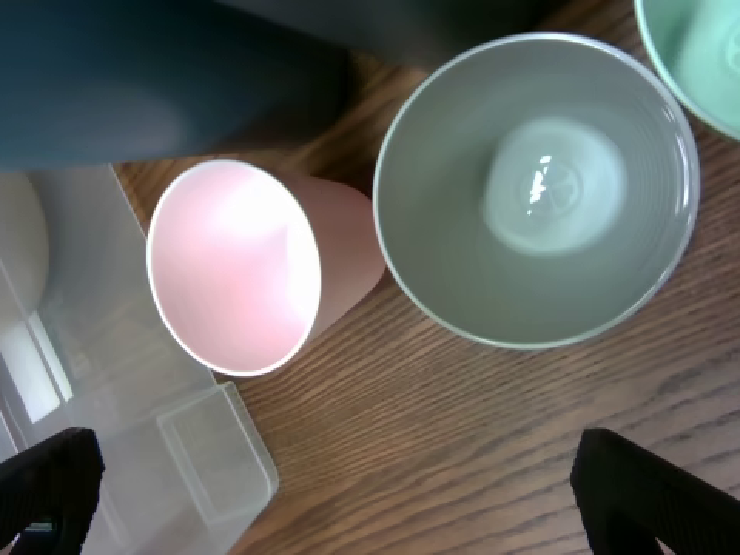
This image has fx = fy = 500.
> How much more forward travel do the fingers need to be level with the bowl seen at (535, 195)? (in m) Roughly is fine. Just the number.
0.12
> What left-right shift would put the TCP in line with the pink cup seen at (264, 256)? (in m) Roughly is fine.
left: 0.03
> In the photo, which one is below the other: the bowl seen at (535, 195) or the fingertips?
the fingertips
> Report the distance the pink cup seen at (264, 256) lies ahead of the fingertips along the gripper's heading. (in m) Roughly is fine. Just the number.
0.13
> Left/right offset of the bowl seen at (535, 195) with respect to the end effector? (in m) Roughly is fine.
right: 0.08
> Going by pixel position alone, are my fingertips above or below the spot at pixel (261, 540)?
above
